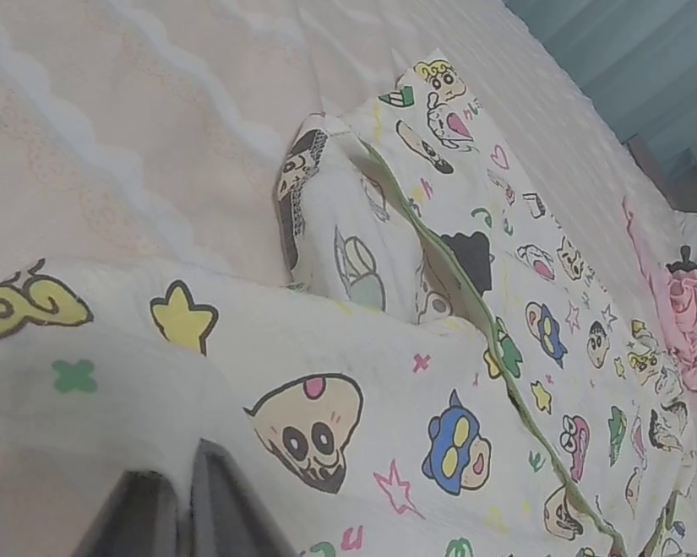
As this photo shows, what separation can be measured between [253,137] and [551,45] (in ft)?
4.947

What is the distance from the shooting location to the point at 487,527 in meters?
0.189

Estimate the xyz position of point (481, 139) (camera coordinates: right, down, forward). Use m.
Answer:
(0.119, -0.114, 0.380)

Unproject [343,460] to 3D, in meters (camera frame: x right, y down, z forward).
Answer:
(0.001, 0.058, 0.141)

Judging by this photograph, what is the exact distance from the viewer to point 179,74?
18.3cm

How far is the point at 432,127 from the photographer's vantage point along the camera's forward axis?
0.974 feet

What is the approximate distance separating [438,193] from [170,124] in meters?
0.153

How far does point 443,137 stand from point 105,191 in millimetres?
234

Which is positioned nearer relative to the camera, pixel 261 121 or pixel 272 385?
pixel 272 385

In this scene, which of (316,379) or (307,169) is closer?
(316,379)

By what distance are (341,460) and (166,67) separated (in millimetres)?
182

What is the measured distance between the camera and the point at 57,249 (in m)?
0.116

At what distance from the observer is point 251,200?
183 millimetres

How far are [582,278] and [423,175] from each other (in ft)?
0.845

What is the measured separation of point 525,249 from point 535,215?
54 mm

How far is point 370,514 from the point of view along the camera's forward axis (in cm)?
14.2

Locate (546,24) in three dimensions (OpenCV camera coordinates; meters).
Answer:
(0.685, -0.760, 1.290)

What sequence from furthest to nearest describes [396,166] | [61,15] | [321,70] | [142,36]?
1. [321,70]
2. [396,166]
3. [142,36]
4. [61,15]

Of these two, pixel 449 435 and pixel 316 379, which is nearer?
pixel 316 379

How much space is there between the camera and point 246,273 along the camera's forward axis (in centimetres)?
16.6

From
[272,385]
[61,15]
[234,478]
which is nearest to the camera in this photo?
[234,478]

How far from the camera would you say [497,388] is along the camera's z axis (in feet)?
0.768

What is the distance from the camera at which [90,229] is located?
0.126 meters
